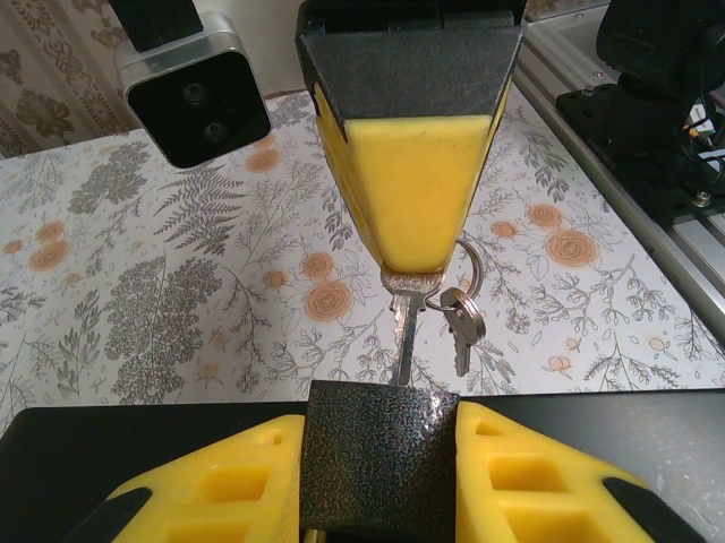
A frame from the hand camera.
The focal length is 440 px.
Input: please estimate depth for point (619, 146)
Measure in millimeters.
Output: 402 mm
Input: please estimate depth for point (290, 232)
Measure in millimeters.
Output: 416 mm
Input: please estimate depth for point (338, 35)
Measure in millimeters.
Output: 115 mm
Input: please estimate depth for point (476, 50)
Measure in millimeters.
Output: 110 mm
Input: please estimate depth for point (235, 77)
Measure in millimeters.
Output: 148 mm
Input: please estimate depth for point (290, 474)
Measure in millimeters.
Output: 67 mm
